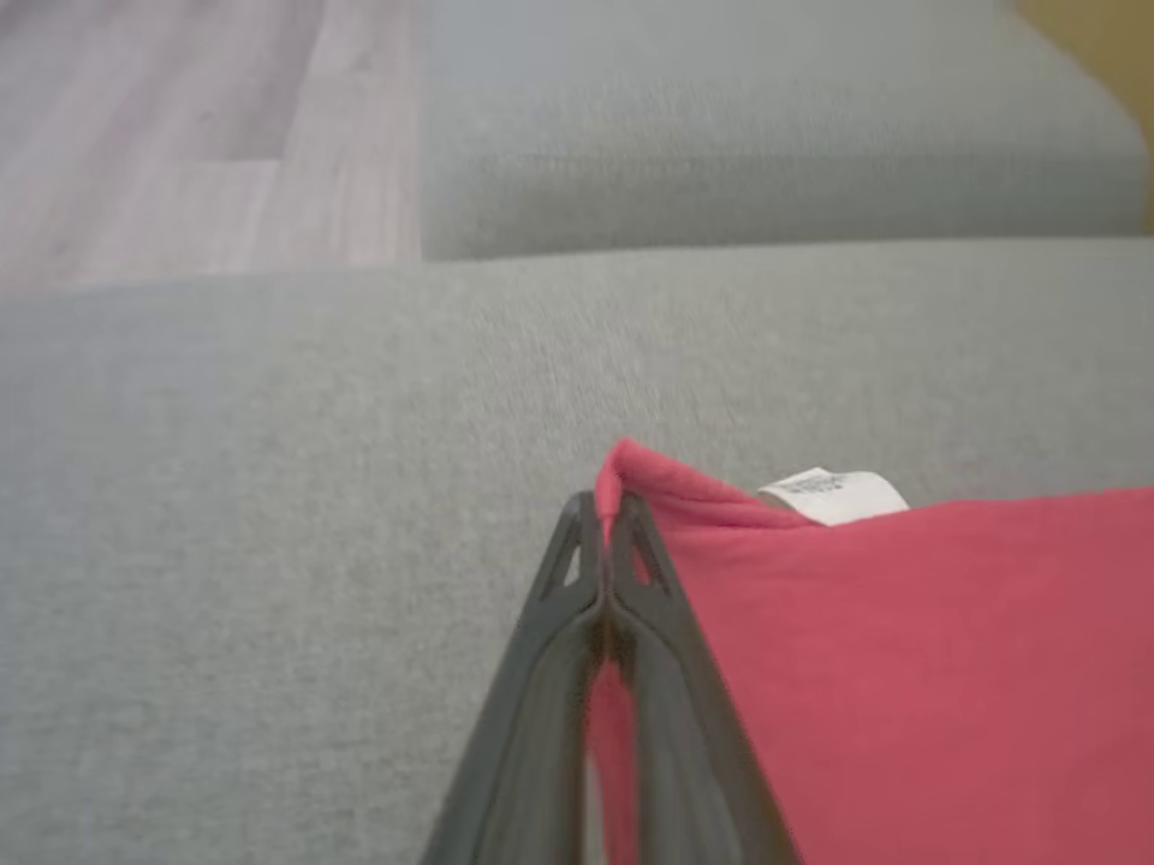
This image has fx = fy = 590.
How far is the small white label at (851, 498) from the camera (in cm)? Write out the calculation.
True size ≈ 4.1 cm
Edge pixels: (761, 493), (905, 502)
Apparent size = sqrt((905 - 761)^2 + (502 - 493)^2) = 144 px
Depth = focal length * true size / apparent size = 590 * 4.1 / 144 = 16.8 cm
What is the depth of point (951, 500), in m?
0.17
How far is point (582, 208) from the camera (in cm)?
35.7
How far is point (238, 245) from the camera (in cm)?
77.9
